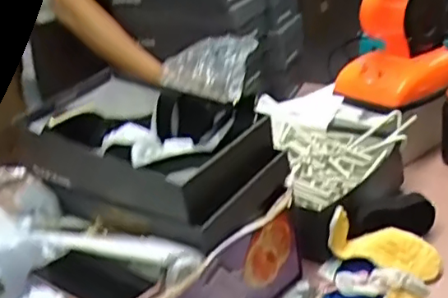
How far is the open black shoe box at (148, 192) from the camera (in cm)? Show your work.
Endpoints: (35, 175), (286, 156)
Real size ~ 33.4 cm
Size in the image = sqrt((286 - 35)**2 + (175 - 156)**2) = 252 px
Focal length ~ 590 px
Distance = focal length * real size / size in the image = 590 * 33.4 / 252 = 78.2 cm
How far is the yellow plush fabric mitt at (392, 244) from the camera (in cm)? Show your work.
Endpoints: (328, 228), (442, 271)
Real size ~ 17.1 cm
Size in the image = sqrt((442 - 328)**2 + (271 - 228)**2) = 122 px
Distance = focal length * real size / size in the image = 590 * 17.1 / 122 = 82.7 cm
